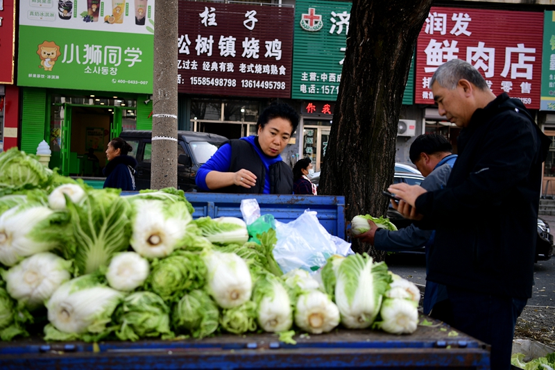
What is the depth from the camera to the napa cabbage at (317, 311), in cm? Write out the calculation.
Edges: (294, 313), (339, 313)
Physical size across the view ≈ 20.3 cm
Size in the image = 339 − 294 = 45 px
Focal length ≈ 460 px
Distance = focal length × physical size / size in the image = 460 × 20.3 / 45 = 207.5 cm
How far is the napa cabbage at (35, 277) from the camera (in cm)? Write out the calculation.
Edges: (7, 292), (71, 261)
Physical size across the view ≈ 30.6 cm
Size in the image = √((71 − 7)² + (292 − 261)²) = 71 px
Distance = focal length × physical size / size in the image = 460 × 30.6 / 71 = 198.3 cm
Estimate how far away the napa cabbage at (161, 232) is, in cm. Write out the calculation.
Edges: (131, 219), (192, 219)
Physical size across the view ≈ 27.2 cm
Size in the image = 192 − 131 = 61 px
Distance = focal length × physical size / size in the image = 460 × 27.2 / 61 = 205.1 cm
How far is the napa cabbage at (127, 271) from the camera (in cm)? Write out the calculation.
Edges: (106, 272), (149, 272)
Physical size across the view ≈ 18.7 cm
Size in the image = 149 − 106 = 43 px
Distance = focal length × physical size / size in the image = 460 × 18.7 / 43 = 200.0 cm
